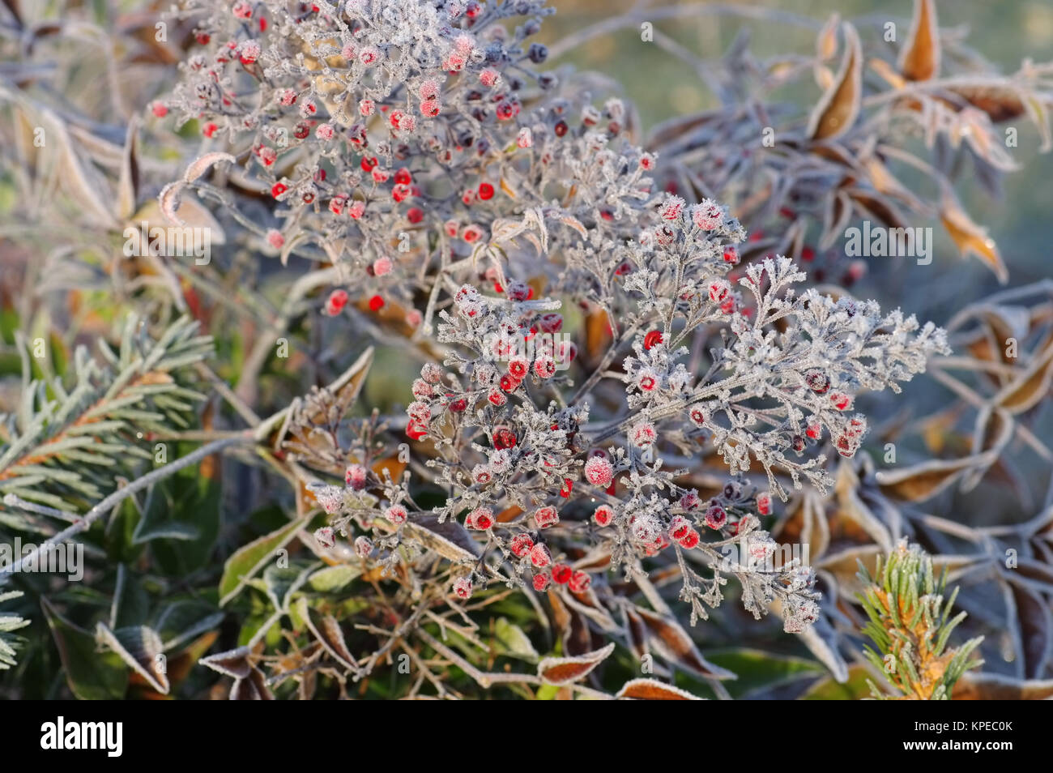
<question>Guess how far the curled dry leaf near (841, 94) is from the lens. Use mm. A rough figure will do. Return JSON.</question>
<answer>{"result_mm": 479}</answer>
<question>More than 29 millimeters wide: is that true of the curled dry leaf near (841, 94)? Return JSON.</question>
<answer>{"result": false}</answer>
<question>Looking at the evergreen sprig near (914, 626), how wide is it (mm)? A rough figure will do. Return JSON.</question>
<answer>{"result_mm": 26}</answer>
